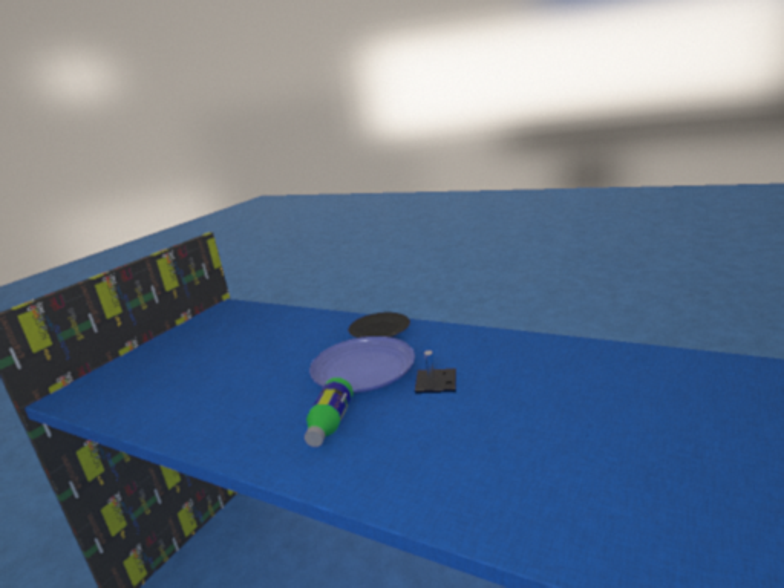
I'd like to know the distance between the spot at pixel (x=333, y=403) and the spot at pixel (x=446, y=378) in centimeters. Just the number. 22.9
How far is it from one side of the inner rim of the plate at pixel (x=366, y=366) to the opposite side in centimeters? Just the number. 21.1
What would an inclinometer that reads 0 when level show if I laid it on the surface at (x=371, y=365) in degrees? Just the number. 0
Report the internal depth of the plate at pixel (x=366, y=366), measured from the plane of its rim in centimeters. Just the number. 2.2
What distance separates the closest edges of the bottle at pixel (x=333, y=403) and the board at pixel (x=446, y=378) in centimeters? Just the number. 11.3
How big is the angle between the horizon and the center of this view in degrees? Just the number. 22
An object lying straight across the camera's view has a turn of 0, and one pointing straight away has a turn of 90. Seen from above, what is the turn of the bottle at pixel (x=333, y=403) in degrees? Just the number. 79
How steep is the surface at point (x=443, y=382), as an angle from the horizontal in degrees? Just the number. 4
